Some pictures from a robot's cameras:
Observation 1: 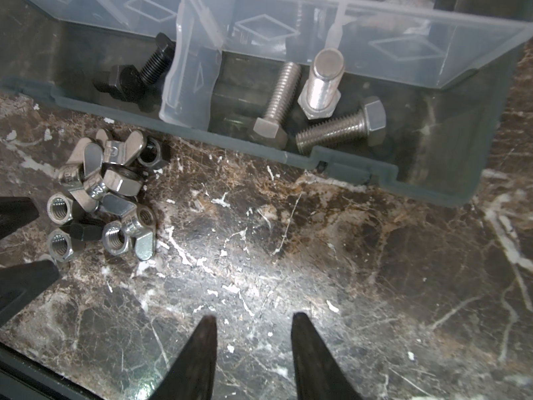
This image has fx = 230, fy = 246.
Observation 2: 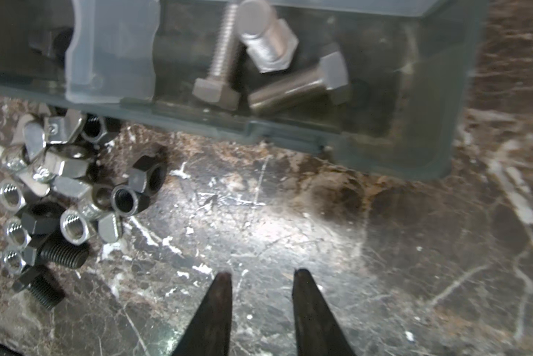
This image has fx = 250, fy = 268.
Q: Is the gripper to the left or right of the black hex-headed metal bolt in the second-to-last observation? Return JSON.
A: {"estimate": "right"}
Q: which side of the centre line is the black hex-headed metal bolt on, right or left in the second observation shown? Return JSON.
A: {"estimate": "left"}
